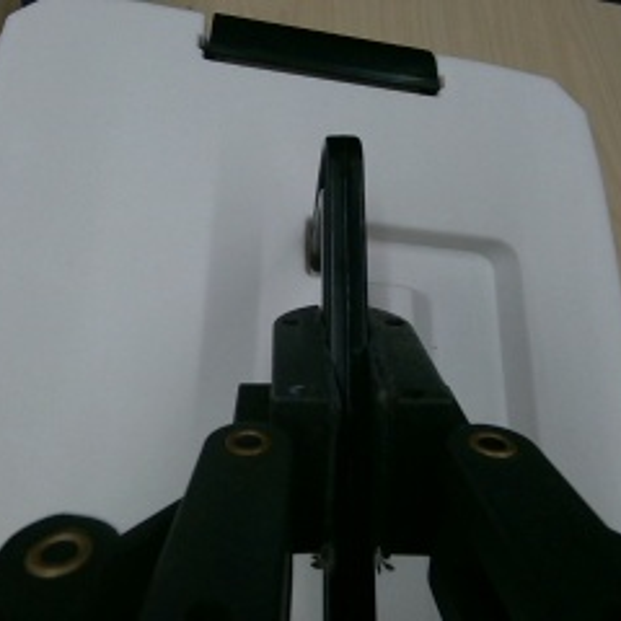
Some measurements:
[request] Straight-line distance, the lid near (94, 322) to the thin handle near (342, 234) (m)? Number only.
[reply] 0.051
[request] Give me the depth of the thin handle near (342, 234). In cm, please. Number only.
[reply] 9.9
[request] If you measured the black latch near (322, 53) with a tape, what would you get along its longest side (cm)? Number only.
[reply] 6.5
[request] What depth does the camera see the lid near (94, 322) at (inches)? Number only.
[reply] 4.3
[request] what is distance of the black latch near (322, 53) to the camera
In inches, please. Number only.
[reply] 6.0
